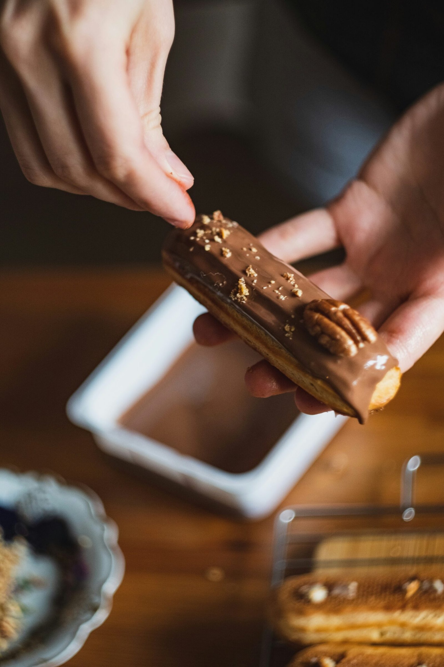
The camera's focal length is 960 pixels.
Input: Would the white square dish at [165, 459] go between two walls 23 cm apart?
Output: yes
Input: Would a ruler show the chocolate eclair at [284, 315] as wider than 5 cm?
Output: no
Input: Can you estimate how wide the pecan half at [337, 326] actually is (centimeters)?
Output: approximately 1.9 cm
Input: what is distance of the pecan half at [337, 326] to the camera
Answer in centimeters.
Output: approximately 38.2 cm
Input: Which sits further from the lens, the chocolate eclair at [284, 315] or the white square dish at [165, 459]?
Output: the white square dish
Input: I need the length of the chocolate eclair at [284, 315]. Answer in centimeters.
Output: approximately 11.6 cm
